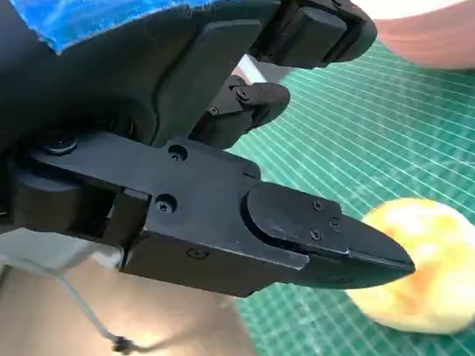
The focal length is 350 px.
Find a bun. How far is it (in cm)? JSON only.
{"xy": [431, 278], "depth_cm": 16.4}
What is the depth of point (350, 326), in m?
0.214
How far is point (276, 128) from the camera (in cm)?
41.9
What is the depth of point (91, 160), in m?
0.061
